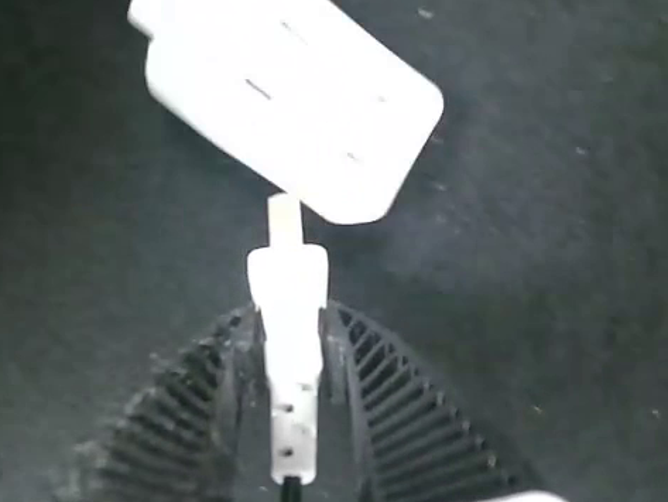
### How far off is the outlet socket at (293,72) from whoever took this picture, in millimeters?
122 millimeters.

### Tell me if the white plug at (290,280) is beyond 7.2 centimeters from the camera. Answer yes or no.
Yes.

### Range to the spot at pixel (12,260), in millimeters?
140 millimeters.

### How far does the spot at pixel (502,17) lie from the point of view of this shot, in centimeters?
13.0 centimeters.

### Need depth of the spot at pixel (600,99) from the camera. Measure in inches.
5.4 inches.

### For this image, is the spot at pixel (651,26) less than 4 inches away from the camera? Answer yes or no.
No.

